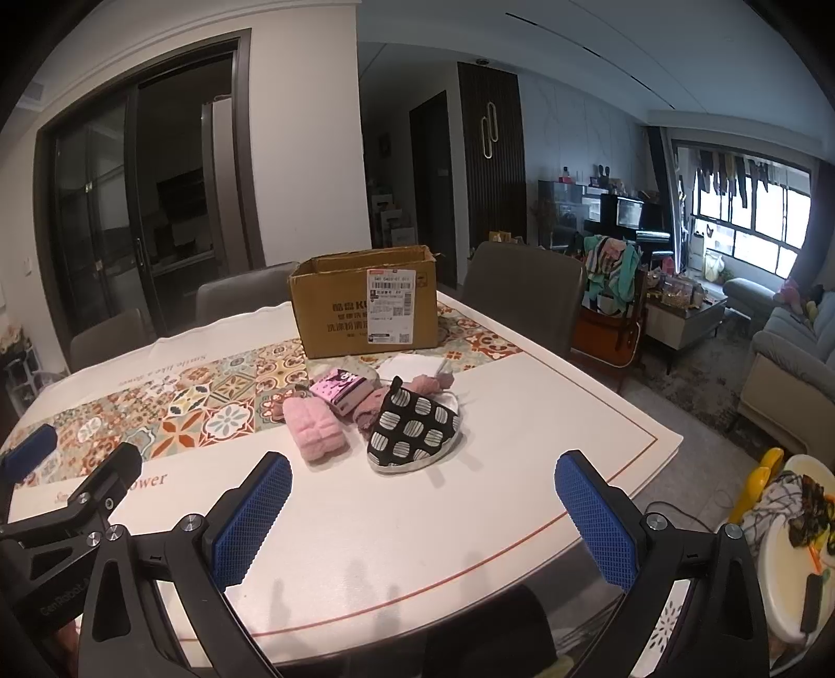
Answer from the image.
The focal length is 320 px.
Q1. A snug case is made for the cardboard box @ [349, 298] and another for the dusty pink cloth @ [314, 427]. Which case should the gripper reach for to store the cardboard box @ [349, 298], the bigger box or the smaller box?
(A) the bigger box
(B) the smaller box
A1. (A) the bigger box

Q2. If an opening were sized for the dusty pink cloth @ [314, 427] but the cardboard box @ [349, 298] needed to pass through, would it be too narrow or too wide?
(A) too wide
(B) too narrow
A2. (B) too narrow

